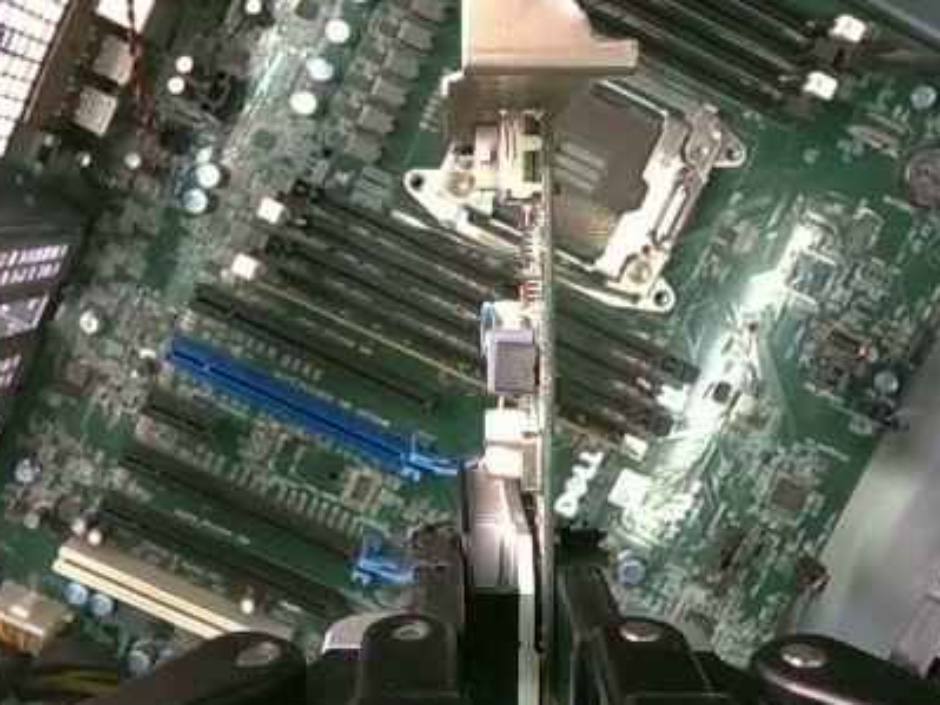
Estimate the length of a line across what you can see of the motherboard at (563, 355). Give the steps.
Real size ≈ 30.1 cm
Endpoints: (63, 132), (853, 485)
Size in pixels = sqrt((853 - 63)^2 + (485 - 132)^2) = 865 px
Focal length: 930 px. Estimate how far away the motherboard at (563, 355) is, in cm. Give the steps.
Depth = focal length * real size / size in pixels = 930 * 30.1 / 865 = 32.4 cm
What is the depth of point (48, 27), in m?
0.270
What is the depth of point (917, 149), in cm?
32.2
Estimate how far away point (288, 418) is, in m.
0.326
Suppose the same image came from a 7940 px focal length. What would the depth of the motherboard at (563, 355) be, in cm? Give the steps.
Depth = focal length * real size / size in pixels = 7940 * 30.1 / 865 = 276.3 cm
